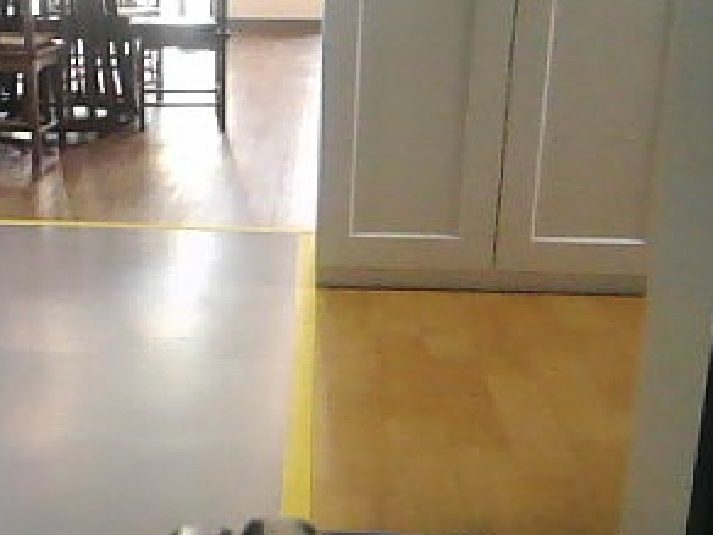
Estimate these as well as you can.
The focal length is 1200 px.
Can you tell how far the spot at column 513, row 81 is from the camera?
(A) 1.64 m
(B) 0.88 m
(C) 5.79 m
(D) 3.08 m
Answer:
(D)
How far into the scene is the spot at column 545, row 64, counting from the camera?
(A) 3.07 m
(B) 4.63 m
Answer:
(A)
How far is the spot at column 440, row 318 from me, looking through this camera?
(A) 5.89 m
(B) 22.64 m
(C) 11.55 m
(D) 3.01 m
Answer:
(D)
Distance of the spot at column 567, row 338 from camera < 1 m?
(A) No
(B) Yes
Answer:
(A)
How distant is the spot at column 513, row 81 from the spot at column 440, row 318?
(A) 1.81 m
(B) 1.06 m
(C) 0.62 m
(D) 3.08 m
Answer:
(C)
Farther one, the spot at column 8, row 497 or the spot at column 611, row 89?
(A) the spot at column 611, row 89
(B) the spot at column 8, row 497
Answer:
(A)
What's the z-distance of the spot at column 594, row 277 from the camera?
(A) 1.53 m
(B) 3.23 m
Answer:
(B)
